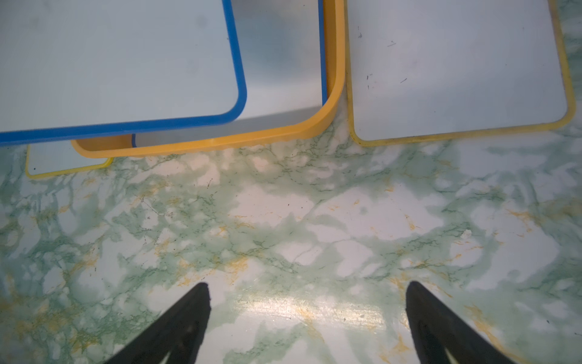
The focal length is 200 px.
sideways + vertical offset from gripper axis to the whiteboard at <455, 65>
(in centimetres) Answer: Right by 16.9 cm, then up by 9.3 cm.
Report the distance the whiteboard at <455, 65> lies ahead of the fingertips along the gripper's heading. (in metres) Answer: About 0.191 m.
